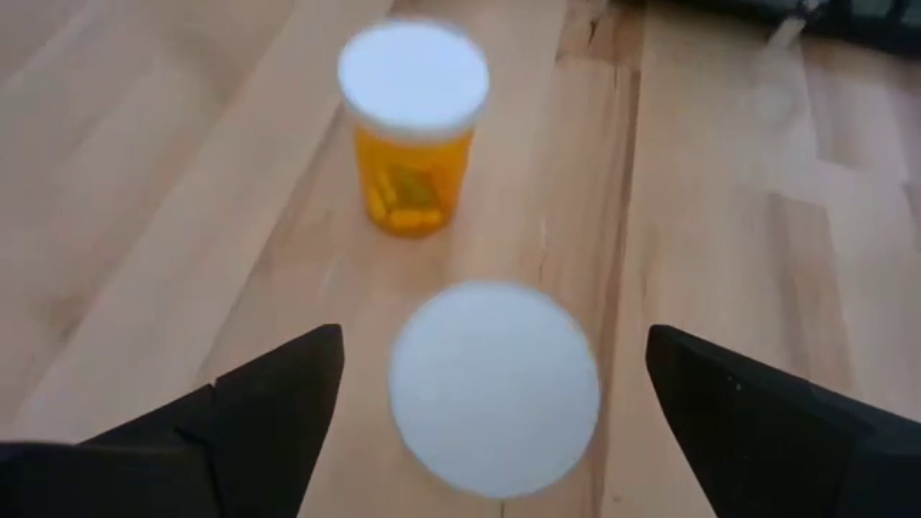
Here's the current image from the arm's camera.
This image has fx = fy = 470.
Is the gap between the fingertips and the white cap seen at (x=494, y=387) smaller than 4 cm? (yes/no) yes
